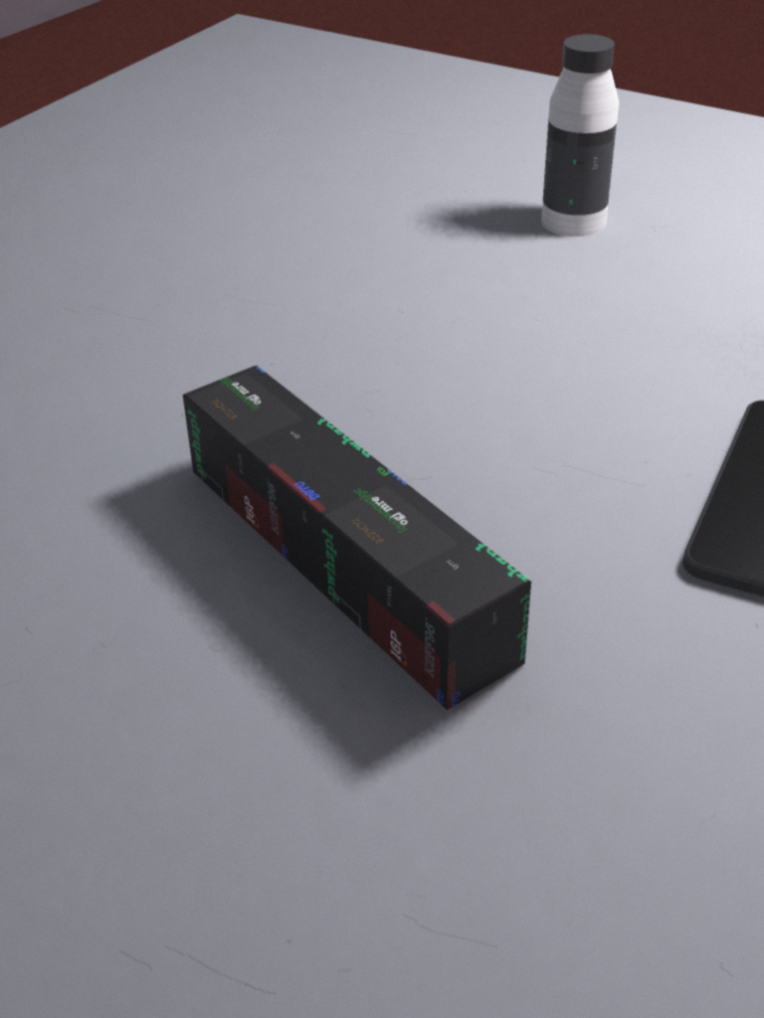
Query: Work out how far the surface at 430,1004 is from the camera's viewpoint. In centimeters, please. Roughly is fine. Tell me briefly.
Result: I'd say 41 cm.
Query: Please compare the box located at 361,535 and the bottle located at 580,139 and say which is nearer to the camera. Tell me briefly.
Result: The box.
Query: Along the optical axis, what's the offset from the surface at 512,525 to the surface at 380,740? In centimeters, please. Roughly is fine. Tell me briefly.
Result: That's about -10 cm.
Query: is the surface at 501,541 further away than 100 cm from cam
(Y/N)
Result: N.
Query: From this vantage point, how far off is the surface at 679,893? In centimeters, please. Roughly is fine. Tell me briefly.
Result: Maybe 44 cm.
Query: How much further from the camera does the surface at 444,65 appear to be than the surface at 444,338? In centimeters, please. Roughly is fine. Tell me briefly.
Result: 34 cm behind.
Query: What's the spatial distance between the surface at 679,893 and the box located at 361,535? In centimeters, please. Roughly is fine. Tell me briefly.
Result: It comes to 18 cm.
